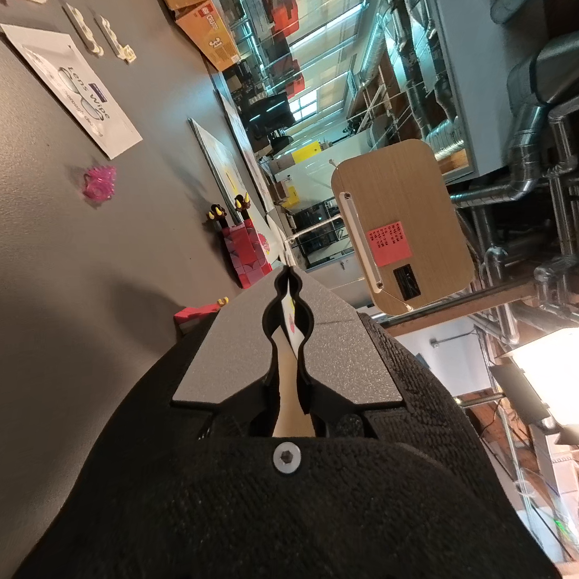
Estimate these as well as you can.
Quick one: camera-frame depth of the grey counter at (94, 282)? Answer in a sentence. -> Measured from the camera, the grey counter at (94, 282) is 0.10 metres away.
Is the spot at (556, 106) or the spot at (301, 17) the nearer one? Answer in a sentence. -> Of the spot at (301, 17) and the spot at (556, 106), the one nearer the lens is the spot at (556, 106).
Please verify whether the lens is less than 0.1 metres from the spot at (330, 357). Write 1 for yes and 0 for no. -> 1
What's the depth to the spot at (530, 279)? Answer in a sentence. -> From the look of it, the spot at (530, 279) is 2.66 metres from the camera.
